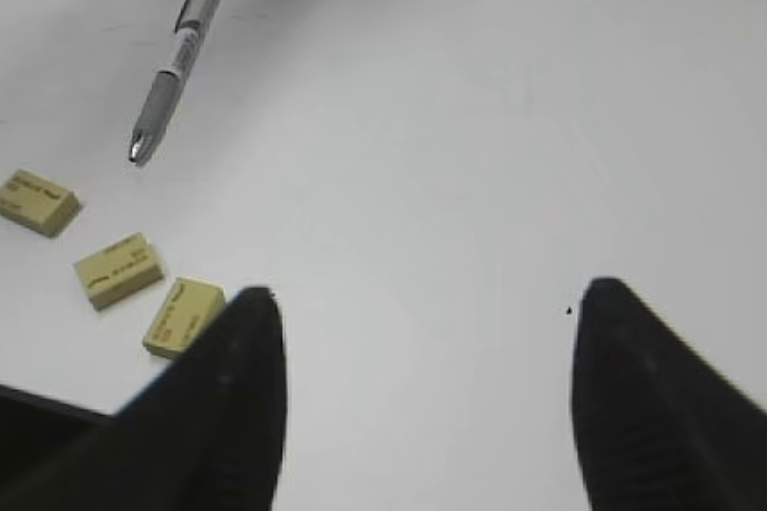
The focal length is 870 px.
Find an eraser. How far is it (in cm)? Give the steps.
Location: (118, 270)
Opposite edges: (109, 247), (130, 293)
Apparent span = sqrt((130 - 109)^2 + (293 - 247)^2) = 51 px
Actual span ≈ 2.2 cm
Depth = focal length * actual span / apparent span = 870 * 2.2 / 51 = 37.5 cm
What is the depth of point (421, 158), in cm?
40.9
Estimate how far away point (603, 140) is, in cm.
41.2
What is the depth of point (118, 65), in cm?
45.1
